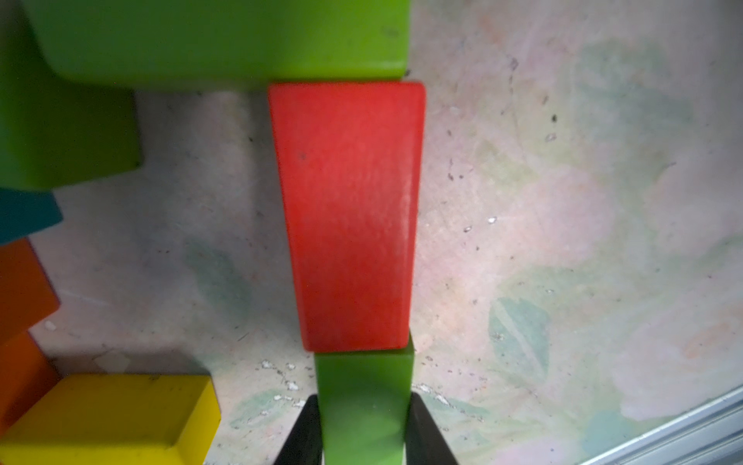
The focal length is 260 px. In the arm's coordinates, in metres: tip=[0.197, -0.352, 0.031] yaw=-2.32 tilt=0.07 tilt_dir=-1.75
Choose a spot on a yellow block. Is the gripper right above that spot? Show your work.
Yellow block: pixel (104, 419)
Going straight down, the gripper lands at: (366, 389)
Gap right in the image ≈ -0.094 m
Gap up in the image ≈ -0.005 m
Image right, in the arm's axes = (cos(yaw), sin(yaw)) = (cos(-2.32), sin(-2.32)) = (-0.681, -0.732)
Image up, in the arm's axes = (-sin(yaw), cos(yaw)) = (0.732, -0.681)
Move = gap right × image right + gap up × image up = -0.094 × (-0.681, -0.732) + (-0.005) × (0.732, -0.681) = (0.060, 0.072) m
Goal = tip + move = (0.197, -0.352) + (0.060, 0.072) = (0.257, -0.280) m
Length of the move = √(0.060² + 0.072²) = 0.094 m
Lined up (within 0.02 m)? 0.094 ≥ 0.02, so no
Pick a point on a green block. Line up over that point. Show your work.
Green block: pixel (362, 380)
Going straight down, the gripper lands at: (366, 389)
Gap right in the image ≈ -0.001 m
Gap up in the image ≈ 0.022 m
Image right, in the arm's axes = (cos(yaw), sin(yaw)) = (cos(-2.32), sin(-2.32)) = (-0.681, -0.732)
Image up, in the arm's axes = (-sin(yaw), cos(yaw)) = (0.732, -0.681)
Move = gap right × image right + gap up × image up = -0.001 × (-0.681, -0.732) + 0.022 × (0.732, -0.681) = (0.017, -0.014) m
Goal = tip + move = (0.197, -0.352) + (0.017, -0.014) = (0.214, -0.366) m
Length of the move = √(0.017² + (-0.014)²) = 0.022 m
Lined up to begin with (within 0.02 m)? 0.022 ≥ 0.02, so no
